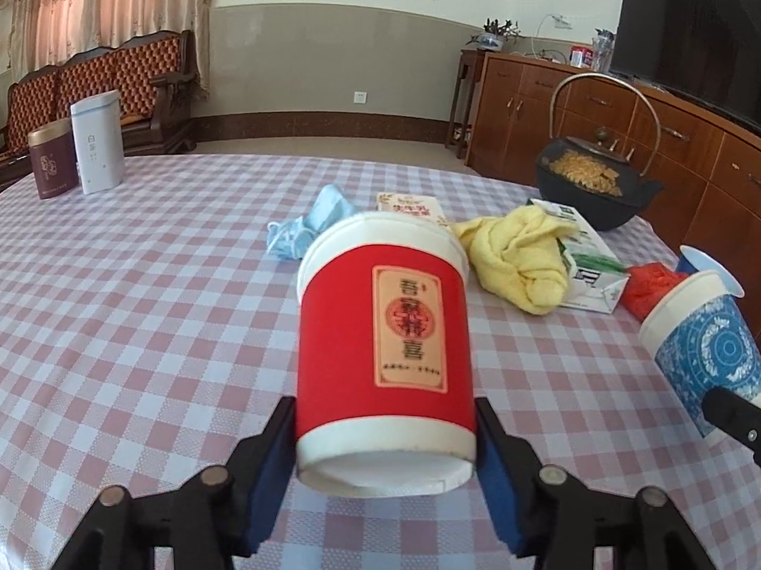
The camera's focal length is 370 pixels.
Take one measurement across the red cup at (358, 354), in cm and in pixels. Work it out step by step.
Actual size ≈ 5.0 cm
Endpoints: (298, 356), (470, 353)
Size in pixels = √((470 - 298)² + (356 - 353)²) = 172 px
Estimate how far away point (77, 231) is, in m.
0.27
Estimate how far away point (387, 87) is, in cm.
216.3
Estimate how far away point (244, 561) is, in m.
0.10
